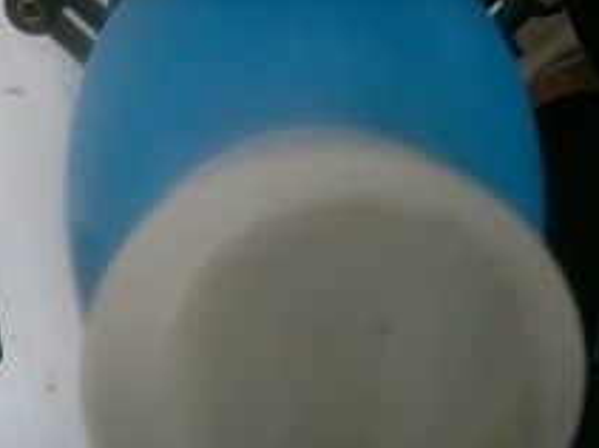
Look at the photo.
pixel (1, 265) depth estimate: 27.5 cm
range pixel (32, 429) to pixel (38, 21): 24.9 cm
pixel (32, 429) camera depth: 30.0 cm
pixel (49, 100) or pixel (38, 21) nearer camera: pixel (38, 21)
nearest to cam (pixel (594, 49)|pixel (63, 233)): pixel (63, 233)
3D dist pixel (49, 100) to pixel (52, 83): 0.7 cm
pixel (63, 233) distance from pixel (1, 265): 3.5 cm
pixel (52, 83) distance to camera: 25.3 cm
